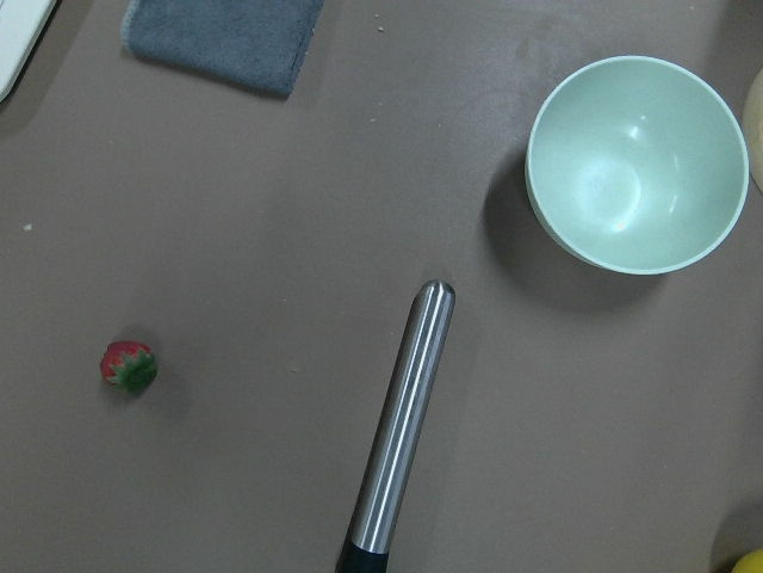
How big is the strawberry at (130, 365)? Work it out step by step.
Physical span ~ 3.3 cm
Edge pixels: (104, 354), (155, 375)
Apparent span = sqrt((155 - 104)**2 + (375 - 354)**2) = 55 px
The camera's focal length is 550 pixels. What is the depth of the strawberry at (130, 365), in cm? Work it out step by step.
Distance = focal length * physical span / apparent span = 550 * 3.3 / 55 = 33.0 cm
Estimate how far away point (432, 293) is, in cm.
35.6
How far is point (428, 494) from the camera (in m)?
0.36
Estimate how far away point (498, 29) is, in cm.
39.4
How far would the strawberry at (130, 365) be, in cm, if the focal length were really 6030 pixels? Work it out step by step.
Distance = focal length * physical span / apparent span = 6030 * 3.3 / 55 = 361.8 cm
